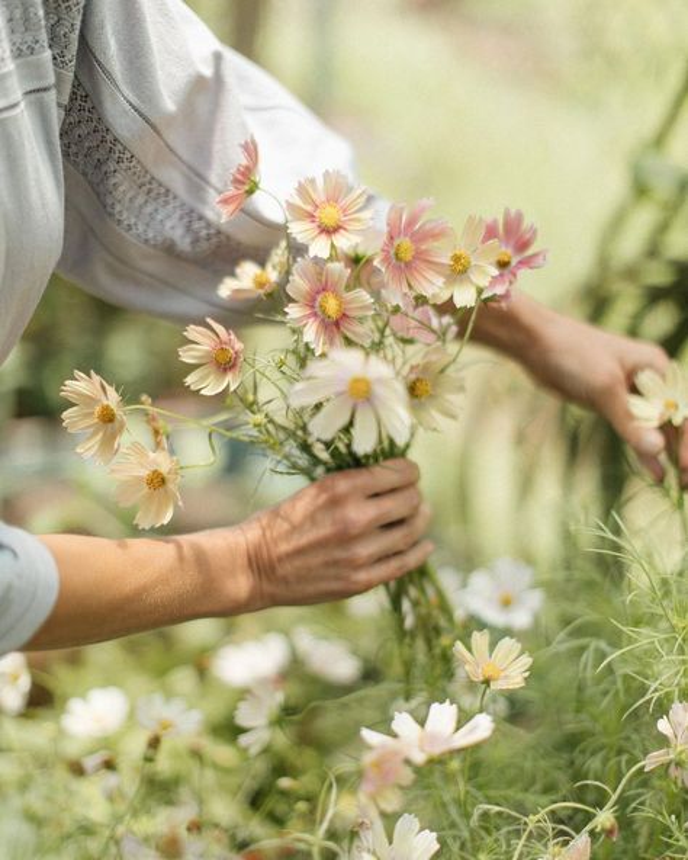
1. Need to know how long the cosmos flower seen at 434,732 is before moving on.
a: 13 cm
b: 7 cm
b: 7 cm
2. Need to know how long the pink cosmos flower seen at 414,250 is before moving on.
5 cm
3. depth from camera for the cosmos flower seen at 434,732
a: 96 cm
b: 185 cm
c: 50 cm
a: 96 cm
